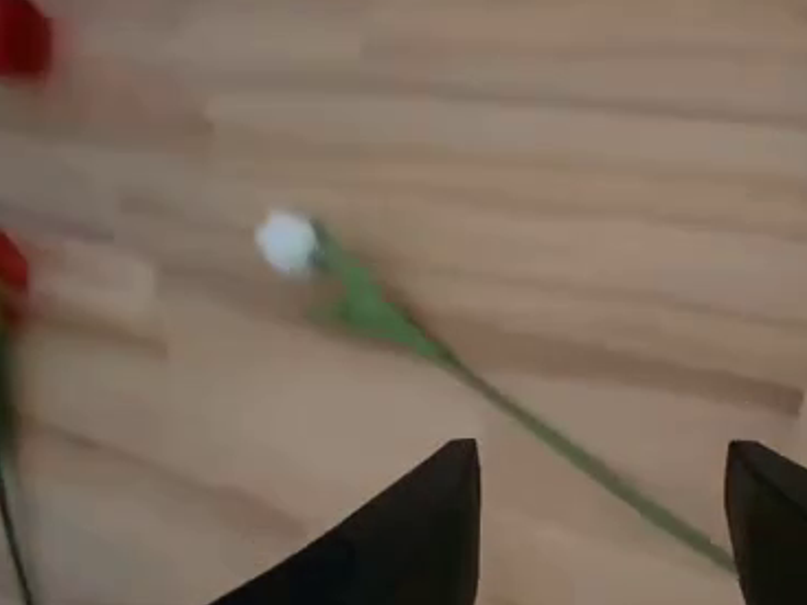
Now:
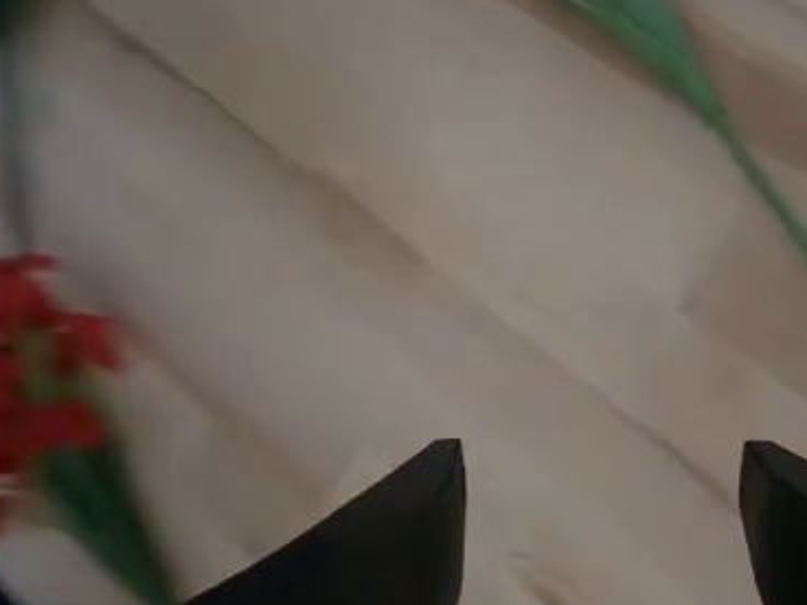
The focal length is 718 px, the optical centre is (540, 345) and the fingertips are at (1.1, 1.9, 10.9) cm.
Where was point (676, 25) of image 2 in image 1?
[395, 310]
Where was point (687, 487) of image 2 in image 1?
out of view
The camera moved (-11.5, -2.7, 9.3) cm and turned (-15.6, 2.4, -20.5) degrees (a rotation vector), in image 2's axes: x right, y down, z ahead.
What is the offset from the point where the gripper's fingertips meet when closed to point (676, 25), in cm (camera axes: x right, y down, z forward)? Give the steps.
Match in image 1: (395, 310)
Lens distortion: small
With the camera's turn undone = (395, 310) rotated by (15.6, -2.4, 20.5) degrees = (413, 50)
Parallax in x = 413 - 676 = -263 px
Pixels from centre = 413 - 540 = -127 px
Depth = (focal length * move right - pixels from centre * move ahead) / parallax = (718 * (-11.5) - (-127) * 9.3) / (-263) = (-8257 - (-1181.1)) / (-263) = -7075.9 / (-263) = 26.9 cm
Right of the camera = (x - centre x) * depth / focal length = (676 - 540) * 26.9 / 718 = 5.1 cm
Down from the camera = (y - centre y) * depth / focal length = (25 - 345) * 26.9 / 718 = -12.0 cm
From the fingertips = (right, down, depth) - fingertips = (5.1, -12.0, 26.9) - (1.1, 1.9, 10.9) = (4.0, -13.9, 16.0) cm
Between the fingers? no
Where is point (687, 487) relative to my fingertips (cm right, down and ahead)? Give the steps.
Match in image 1: out of view, so can't triangulate
Depth by eye ~ 29.0 cm
Right of the camera = (x - centre x) * depth / focal length = (687 - 540) * 29.0 / 718 = 5.9 cm
Down from the camera = (y - centre y) * depth / focal length = (487 - 345) * 29.0 / 718 = 5.7 cm
From the fingertips = (right, down, depth) - fingertips = (5.9, 5.7, 29.0) - (1.1, 1.9, 10.9) = (4.8, 3.8, 18.1) cm
Between the fingers? no
